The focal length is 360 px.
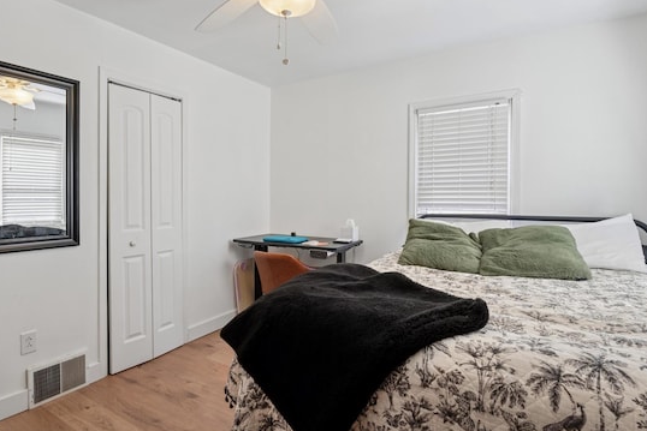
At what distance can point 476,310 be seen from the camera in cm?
122

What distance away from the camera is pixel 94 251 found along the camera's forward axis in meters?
2.38

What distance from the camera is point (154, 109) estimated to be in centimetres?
277

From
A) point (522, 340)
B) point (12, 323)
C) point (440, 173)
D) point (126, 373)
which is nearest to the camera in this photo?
point (522, 340)

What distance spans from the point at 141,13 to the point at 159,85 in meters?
0.55

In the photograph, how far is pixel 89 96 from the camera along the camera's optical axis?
2334 millimetres

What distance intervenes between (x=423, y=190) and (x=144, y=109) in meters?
2.38

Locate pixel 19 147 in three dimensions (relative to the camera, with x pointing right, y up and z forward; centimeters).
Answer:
(-179, 41, 203)

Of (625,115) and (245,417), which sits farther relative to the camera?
(625,115)

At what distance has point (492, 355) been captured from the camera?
994 mm

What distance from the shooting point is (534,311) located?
4.68 feet

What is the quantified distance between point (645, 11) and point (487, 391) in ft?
9.59

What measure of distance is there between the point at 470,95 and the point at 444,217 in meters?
1.02

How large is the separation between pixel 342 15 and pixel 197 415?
2652 millimetres

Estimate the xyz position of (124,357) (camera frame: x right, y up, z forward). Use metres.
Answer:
(-1.45, -1.03, 2.54)

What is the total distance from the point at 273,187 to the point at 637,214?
3.06 m

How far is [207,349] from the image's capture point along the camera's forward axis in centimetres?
294

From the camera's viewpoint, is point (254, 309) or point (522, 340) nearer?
point (522, 340)

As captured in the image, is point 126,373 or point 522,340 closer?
point 522,340

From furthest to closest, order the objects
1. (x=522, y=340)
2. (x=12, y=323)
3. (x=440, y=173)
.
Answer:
(x=440, y=173) > (x=12, y=323) > (x=522, y=340)

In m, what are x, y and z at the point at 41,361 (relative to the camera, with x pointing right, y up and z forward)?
(-1.72, -0.90, 2.10)

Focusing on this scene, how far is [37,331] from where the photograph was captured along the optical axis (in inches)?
82.2

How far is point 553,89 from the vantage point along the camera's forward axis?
2.78m
